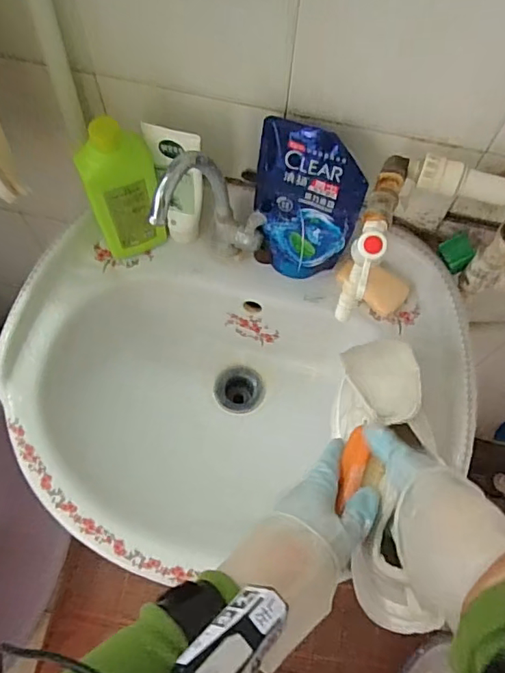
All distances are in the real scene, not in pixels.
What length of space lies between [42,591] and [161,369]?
827 millimetres

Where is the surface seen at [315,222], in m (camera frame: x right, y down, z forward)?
(0.068, -0.123, 0.565)

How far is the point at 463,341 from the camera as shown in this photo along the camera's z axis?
570mm

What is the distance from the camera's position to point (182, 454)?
0.675m

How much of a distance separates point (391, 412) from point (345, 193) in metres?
0.223

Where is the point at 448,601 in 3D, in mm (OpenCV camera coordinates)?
(127, 171, 339)

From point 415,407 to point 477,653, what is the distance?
21.9 cm

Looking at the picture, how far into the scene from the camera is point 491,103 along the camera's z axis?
0.476 metres

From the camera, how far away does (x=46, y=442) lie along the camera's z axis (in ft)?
1.838

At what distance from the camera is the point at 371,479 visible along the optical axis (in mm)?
459

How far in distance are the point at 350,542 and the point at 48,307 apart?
1.367 feet

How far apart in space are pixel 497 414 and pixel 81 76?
39.64 inches

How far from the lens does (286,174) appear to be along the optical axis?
1.769ft

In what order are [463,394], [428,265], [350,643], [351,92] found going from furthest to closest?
[350,643] > [428,265] > [463,394] > [351,92]

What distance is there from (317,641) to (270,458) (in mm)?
655

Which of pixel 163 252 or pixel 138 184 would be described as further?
pixel 163 252

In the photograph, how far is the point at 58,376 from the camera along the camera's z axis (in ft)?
1.934

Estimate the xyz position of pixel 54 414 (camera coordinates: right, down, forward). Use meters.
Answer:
(-0.221, 0.086, 0.584)

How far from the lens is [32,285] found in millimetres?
599

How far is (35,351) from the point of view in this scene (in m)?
0.584

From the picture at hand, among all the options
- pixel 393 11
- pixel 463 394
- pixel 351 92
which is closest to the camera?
pixel 393 11

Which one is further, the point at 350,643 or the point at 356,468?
the point at 350,643

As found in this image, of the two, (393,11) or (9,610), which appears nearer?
(393,11)
